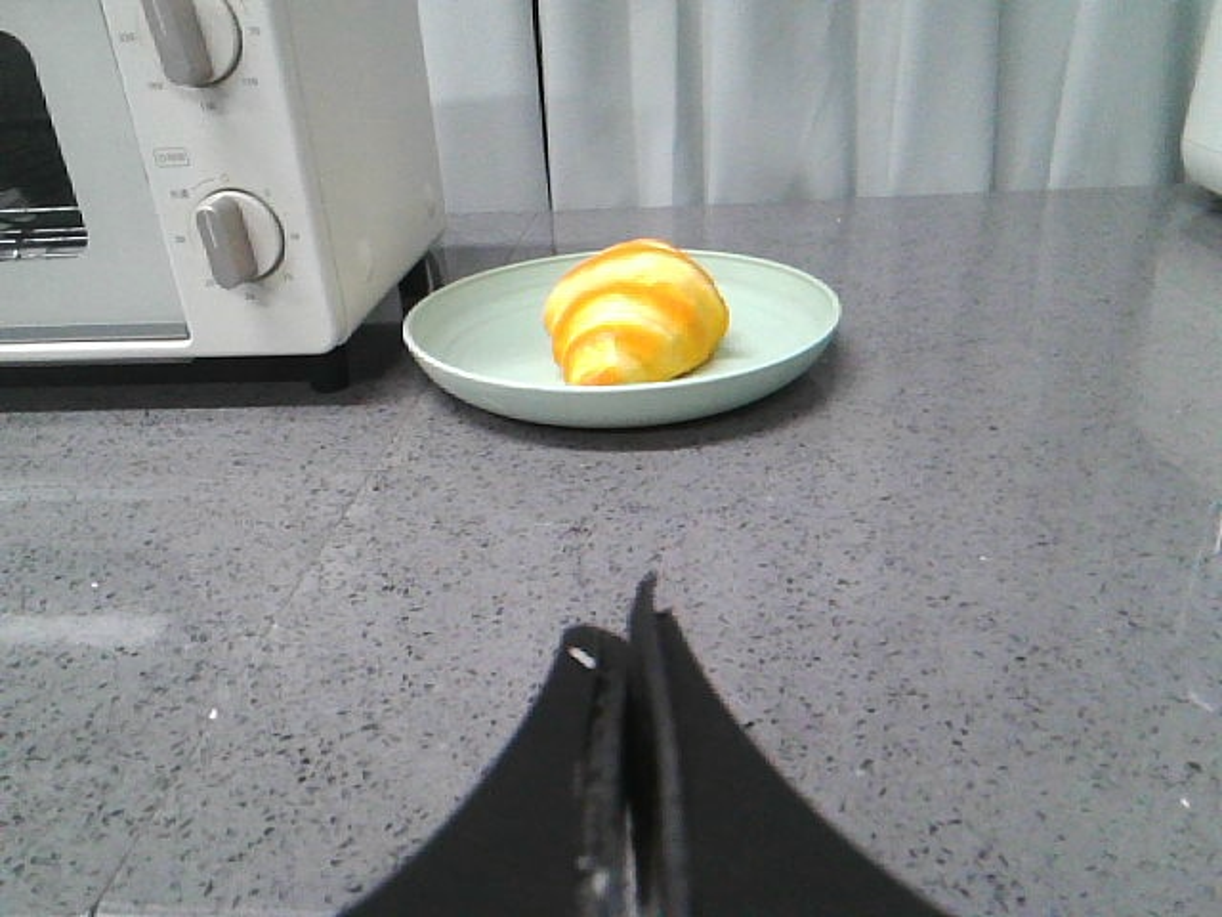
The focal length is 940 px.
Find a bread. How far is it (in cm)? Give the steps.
Position in the image: (638, 314)
Opposite edges: (554, 357), (711, 278)
Size in pixels = √((711 − 554)² + (357 − 278)²) = 176 px
Real size ≈ 7.7 cm
Distance from the camera = focal length × real size / size in pixels = 940 × 7.7 / 176 = 41.1 cm
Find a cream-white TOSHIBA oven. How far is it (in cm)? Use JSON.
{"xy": [222, 186], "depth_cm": 36.7}
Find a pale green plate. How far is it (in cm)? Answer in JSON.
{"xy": [478, 335], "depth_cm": 45.9}
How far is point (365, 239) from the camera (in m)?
0.425
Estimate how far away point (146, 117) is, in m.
0.358
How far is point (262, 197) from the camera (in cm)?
36.8
